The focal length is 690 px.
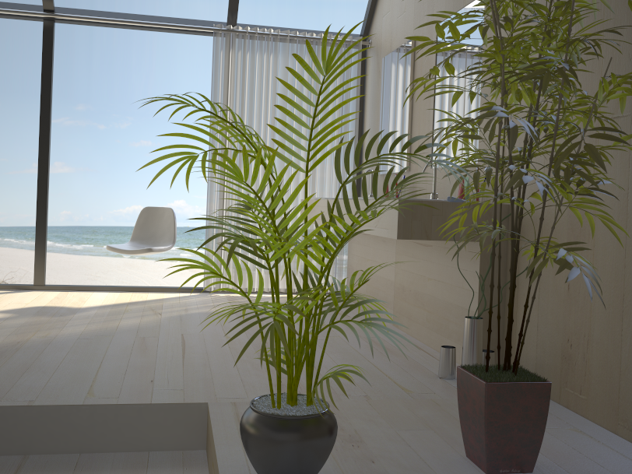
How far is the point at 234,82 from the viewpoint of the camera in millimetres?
5316

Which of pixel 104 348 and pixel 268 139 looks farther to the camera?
pixel 268 139

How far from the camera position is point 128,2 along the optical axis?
15.0 metres

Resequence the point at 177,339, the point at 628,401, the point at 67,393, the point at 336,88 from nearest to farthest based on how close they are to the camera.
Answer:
1. the point at 336,88
2. the point at 628,401
3. the point at 67,393
4. the point at 177,339

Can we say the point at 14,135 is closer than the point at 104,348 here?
No

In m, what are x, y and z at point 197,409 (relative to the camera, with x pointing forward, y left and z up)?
(2.52, 0.43, -0.62)

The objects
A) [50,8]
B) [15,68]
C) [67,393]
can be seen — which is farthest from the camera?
[15,68]

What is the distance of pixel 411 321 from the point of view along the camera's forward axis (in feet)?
13.1

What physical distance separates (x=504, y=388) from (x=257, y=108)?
389 centimetres

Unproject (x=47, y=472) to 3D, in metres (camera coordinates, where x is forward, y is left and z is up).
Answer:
(2.27, 0.88, -0.77)

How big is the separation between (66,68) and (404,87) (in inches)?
474

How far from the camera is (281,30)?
5493 millimetres

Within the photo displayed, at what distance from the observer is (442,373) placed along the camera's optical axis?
303 centimetres

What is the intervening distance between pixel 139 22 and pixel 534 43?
404 cm

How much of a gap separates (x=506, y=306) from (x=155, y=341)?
176 cm

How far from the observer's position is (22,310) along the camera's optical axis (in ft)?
14.1

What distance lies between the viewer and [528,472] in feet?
6.52

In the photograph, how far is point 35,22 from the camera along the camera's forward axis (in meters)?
14.4

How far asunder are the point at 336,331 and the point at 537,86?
230cm

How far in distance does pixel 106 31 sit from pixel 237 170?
1468 cm

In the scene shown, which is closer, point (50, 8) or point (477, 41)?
point (477, 41)

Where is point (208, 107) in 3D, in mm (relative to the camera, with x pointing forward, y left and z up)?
(15427, 2433, 2934)

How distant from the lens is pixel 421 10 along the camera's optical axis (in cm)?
436
